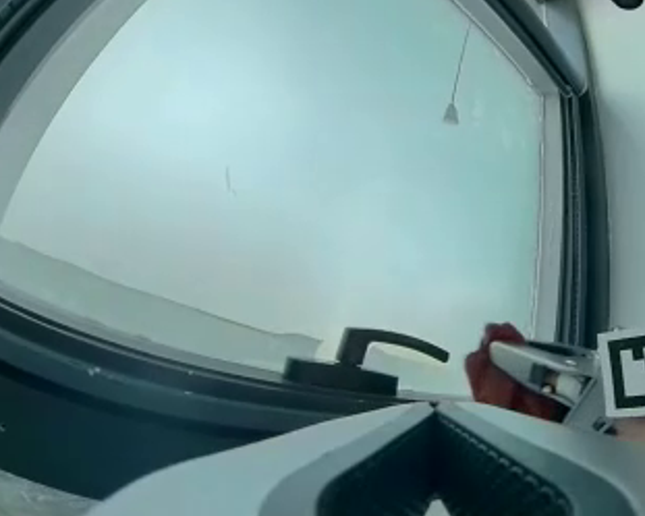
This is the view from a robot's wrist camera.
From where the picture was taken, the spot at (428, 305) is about 38.7 centimetres away.
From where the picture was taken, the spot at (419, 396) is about 34.1 centimetres away.
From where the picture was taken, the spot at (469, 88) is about 48.7 centimetres away.
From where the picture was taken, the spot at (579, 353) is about 22.7 centimetres away.
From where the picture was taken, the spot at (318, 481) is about 6.7 centimetres away.
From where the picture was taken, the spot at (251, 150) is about 32.2 centimetres away.
